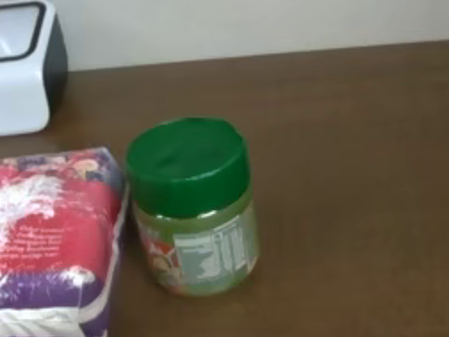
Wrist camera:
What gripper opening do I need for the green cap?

0.064 m

